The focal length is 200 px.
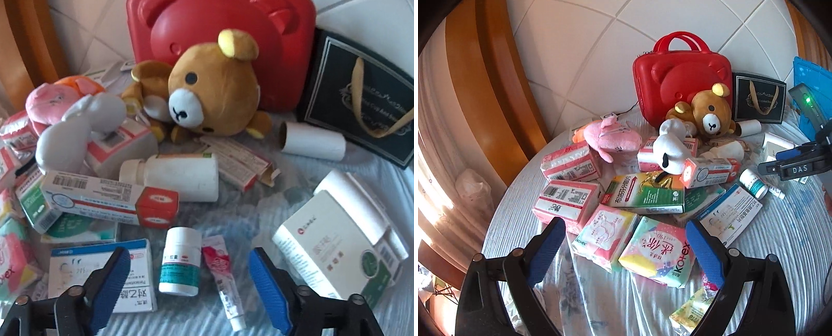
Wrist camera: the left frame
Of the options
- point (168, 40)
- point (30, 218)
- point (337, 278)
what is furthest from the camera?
point (168, 40)

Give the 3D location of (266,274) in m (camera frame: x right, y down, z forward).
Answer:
(0.030, 0.050, 0.085)

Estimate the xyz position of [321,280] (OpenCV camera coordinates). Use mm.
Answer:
(106, 95, 139)

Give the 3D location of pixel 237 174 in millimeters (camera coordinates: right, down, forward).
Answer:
(35, 7, 233)

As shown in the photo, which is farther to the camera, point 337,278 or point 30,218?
point 30,218

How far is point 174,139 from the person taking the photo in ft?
0.910

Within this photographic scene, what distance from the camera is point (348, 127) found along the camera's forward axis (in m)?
0.291

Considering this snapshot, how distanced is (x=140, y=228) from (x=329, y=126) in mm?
341

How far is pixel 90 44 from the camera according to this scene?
0.527 metres

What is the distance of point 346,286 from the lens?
12.8cm

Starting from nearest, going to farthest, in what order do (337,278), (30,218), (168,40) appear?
(337,278) → (30,218) → (168,40)

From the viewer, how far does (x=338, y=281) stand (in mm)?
132

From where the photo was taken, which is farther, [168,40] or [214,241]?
[168,40]

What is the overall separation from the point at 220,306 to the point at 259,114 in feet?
0.724

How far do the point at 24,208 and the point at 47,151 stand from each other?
9.9 cm

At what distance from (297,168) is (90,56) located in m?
0.739

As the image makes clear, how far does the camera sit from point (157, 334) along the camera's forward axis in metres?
0.132

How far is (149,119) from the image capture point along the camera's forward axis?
0.888ft

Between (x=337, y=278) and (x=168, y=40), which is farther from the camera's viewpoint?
(x=168, y=40)

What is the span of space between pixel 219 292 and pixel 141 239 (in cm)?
8.9

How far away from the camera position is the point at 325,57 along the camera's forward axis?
0.231 m

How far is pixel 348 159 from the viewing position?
0.919ft

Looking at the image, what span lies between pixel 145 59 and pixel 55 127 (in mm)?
197
